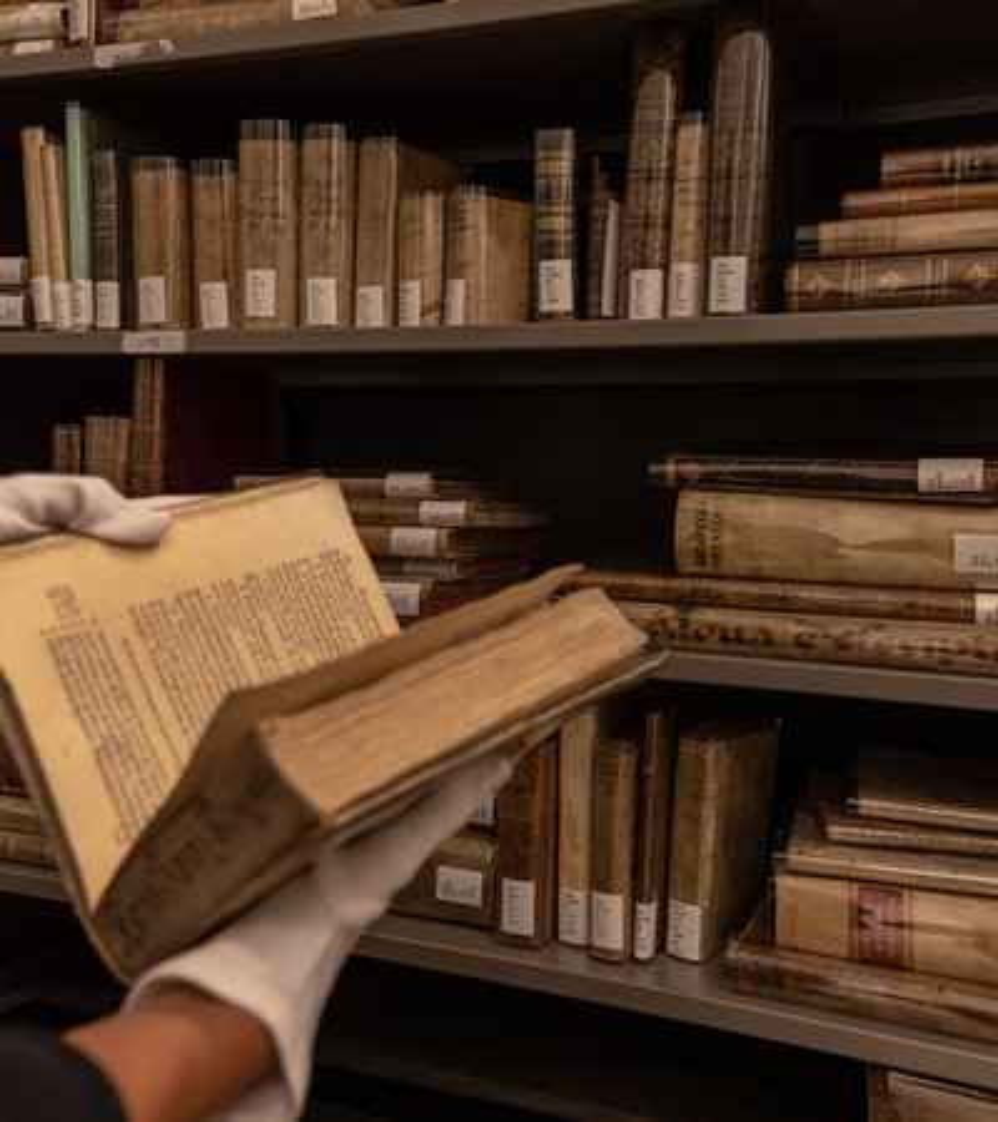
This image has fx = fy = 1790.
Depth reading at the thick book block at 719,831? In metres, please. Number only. 1.68
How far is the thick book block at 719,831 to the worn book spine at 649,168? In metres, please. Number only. 0.62
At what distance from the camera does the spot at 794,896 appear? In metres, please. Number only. 1.65
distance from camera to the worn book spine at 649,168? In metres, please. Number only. 1.66
